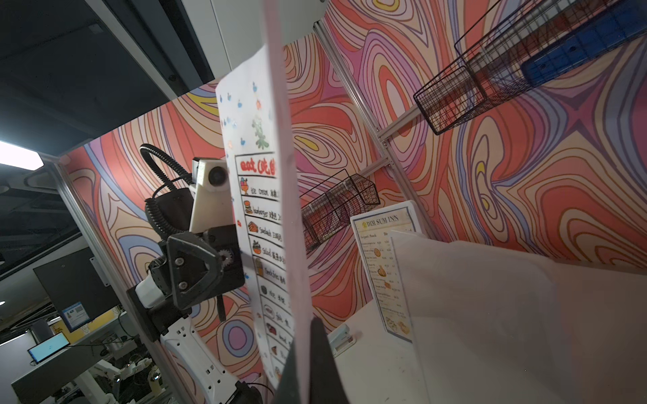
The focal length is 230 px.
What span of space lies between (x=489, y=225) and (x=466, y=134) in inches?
10.84

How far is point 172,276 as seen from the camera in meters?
0.224

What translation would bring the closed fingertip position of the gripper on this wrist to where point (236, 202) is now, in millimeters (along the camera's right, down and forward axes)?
(-54, -50, 63)

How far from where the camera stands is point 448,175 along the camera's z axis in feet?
2.406

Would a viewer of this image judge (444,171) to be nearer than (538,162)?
No

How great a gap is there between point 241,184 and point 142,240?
31.80 inches

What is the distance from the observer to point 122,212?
749 millimetres

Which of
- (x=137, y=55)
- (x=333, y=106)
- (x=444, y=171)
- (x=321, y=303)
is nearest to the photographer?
(x=444, y=171)

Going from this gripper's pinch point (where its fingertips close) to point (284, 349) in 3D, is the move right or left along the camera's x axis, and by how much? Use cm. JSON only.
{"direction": "left", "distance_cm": 1.8}

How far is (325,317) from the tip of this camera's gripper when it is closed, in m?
0.828

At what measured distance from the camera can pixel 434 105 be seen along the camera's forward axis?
62.7 cm

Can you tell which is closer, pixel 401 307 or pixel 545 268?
pixel 545 268

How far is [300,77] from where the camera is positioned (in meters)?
0.897

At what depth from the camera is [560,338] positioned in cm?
14.1

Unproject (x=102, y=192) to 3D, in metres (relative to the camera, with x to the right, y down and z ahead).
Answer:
(-0.690, -0.029, 0.742)

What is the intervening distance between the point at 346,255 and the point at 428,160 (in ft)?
1.430

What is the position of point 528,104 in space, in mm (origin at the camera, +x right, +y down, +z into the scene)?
(449, -188, 469)

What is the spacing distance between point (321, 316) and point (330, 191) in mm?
438

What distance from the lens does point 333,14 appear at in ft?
2.725

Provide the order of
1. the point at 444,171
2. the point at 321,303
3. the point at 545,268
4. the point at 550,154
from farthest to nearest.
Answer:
the point at 321,303
the point at 444,171
the point at 550,154
the point at 545,268

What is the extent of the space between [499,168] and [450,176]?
15.4 cm

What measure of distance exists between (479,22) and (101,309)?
1.323m

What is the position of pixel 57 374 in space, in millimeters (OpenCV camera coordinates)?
(-847, 538, 750)

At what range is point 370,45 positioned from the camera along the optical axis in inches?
29.85

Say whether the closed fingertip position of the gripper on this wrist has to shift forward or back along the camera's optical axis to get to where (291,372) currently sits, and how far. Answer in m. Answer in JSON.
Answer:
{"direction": "back", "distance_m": 0.028}

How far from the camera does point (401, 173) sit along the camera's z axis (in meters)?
0.913

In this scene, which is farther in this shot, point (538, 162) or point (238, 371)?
point (238, 371)
